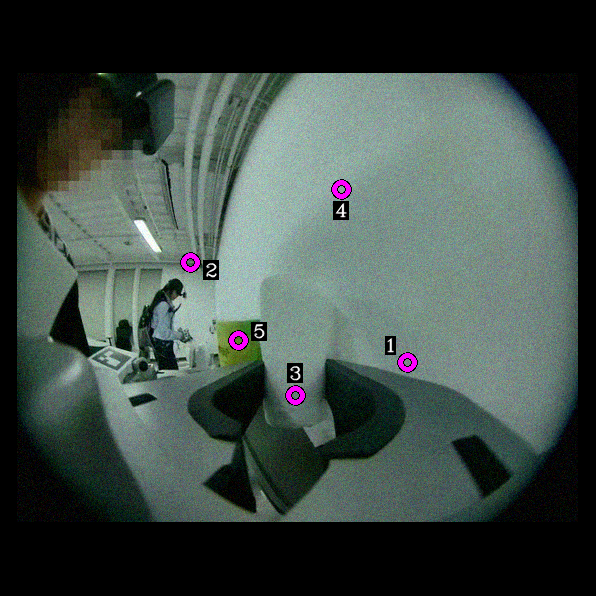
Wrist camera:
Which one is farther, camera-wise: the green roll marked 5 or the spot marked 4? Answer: The green roll marked 5
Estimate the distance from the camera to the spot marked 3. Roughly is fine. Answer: 8 centimeters
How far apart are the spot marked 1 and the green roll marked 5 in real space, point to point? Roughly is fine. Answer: 17 centimeters
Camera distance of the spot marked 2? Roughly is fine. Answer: 289 centimeters
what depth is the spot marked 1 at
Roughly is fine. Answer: 7 centimeters
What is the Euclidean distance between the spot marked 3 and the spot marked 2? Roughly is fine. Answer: 403 centimeters
